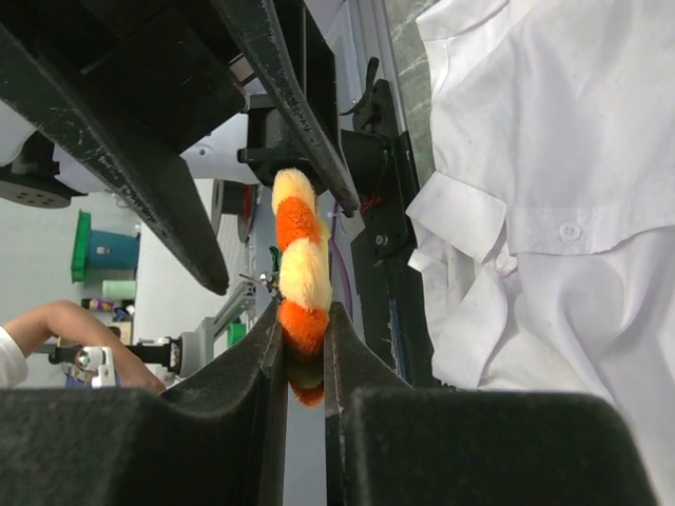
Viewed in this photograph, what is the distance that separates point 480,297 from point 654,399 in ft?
0.393

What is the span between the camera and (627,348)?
242mm

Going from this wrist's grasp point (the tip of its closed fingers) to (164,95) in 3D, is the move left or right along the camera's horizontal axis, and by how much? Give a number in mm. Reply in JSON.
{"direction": "left", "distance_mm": 56}

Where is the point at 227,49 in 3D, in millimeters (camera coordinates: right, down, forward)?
(-41, -76, 169)

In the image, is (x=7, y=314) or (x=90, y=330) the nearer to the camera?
(x=90, y=330)

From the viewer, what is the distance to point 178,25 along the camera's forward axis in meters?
0.154

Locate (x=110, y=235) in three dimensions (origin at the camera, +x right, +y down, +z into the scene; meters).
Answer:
(-1.348, -0.103, 2.673)

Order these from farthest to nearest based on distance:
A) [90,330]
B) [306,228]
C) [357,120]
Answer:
1. [90,330]
2. [357,120]
3. [306,228]

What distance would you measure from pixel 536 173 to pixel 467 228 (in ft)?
0.247

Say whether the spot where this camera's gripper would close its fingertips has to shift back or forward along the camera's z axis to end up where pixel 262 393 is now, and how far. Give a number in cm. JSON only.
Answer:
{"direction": "back", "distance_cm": 7.6}

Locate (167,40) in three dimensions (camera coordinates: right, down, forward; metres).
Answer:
(-0.059, -0.074, 0.156)

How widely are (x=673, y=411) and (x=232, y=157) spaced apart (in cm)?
35.9

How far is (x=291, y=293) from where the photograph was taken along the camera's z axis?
0.113 m

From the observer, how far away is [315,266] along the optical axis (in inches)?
4.43

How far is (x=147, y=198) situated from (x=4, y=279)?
292.9cm

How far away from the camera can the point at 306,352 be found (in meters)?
0.096

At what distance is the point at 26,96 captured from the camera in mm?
132

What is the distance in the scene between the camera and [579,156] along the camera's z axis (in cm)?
27.4

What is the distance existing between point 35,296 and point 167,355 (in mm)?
1926

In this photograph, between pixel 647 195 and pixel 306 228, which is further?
pixel 647 195

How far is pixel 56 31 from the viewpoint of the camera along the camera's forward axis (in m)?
0.147

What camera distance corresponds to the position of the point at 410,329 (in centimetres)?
42.0

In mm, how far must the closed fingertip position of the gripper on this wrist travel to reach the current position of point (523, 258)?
172

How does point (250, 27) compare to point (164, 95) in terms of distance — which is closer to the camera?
point (250, 27)

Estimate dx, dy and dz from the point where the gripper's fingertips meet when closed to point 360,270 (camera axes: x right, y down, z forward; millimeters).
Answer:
(34, 1, 363)

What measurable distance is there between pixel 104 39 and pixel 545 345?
0.882 feet

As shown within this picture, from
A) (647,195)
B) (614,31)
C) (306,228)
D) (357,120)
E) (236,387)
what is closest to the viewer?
(236,387)
